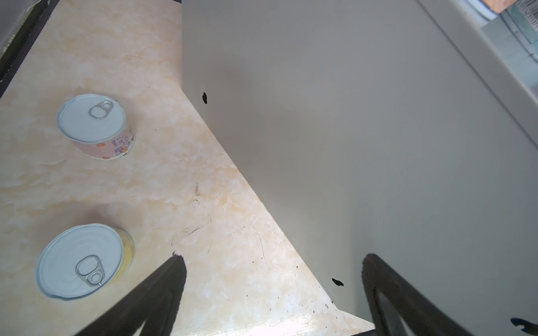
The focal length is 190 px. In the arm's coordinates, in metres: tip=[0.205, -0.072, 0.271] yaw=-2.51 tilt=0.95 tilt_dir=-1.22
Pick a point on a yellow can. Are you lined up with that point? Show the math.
Yellow can: pixel (84, 262)
Spot straight below the gripper: (213, 256)
Gap right in the image ≈ -0.149 m
Gap up in the image ≈ -0.002 m
Image right, in the arm's axes = (cos(yaw), sin(yaw)) = (cos(-2.51), sin(-2.51)) = (-0.807, -0.590)
Image up, in the arm's axes = (-sin(yaw), cos(yaw)) = (0.590, -0.807)
Move = gap right × image right + gap up × image up = -0.149 × (-0.807, -0.590) + (-0.002) × (0.590, -0.807) = (0.119, 0.090) m
New position = tip + move = (0.205, -0.072) + (0.119, 0.090) = (0.324, 0.018) m
Distance to move = √(0.119² + 0.090²) = 0.149 m
Lined up (within 0.02 m)? 0.149 ≥ 0.02, so no
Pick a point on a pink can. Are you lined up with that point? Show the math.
Pink can: pixel (96, 126)
Spot straight below the gripper: (213, 256)
Gap right in the image ≈ -0.185 m
Gap up in the image ≈ 0.158 m
Image right, in the arm's axes = (cos(yaw), sin(yaw)) = (cos(-2.51), sin(-2.51)) = (-0.807, -0.590)
Image up, in the arm's axes = (-sin(yaw), cos(yaw)) = (0.590, -0.807)
Move = gap right × image right + gap up × image up = -0.185 × (-0.807, -0.590) + 0.158 × (0.590, -0.807) = (0.243, -0.018) m
New position = tip + move = (0.205, -0.072) + (0.243, -0.018) = (0.448, -0.090) m
Distance to move = √(0.243² + (-0.018)²) = 0.244 m
Lined up (within 0.02 m)? 0.244 ≥ 0.02, so no
